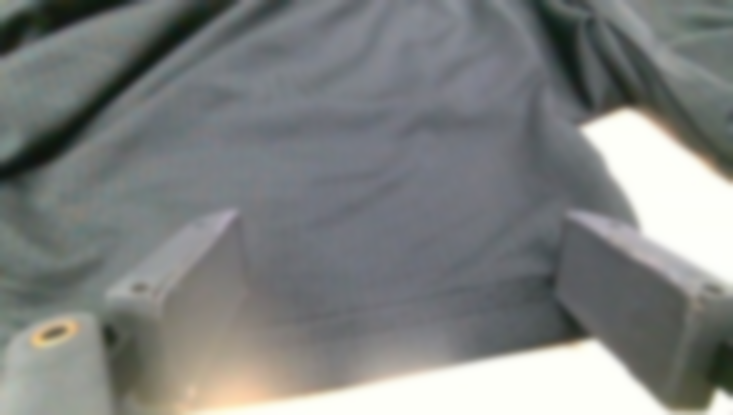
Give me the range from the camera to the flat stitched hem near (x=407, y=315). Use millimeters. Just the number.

96

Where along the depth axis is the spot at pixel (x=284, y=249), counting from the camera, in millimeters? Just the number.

105

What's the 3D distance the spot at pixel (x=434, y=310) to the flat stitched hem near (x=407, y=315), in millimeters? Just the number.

7

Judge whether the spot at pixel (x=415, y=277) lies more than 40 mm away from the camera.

Yep.

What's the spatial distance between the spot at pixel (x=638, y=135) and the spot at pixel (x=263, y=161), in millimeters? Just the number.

125

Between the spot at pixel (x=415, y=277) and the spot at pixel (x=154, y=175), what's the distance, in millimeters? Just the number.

82

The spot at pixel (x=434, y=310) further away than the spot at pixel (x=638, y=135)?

Nope.

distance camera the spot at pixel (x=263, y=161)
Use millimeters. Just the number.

116

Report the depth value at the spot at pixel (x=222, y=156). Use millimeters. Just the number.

115

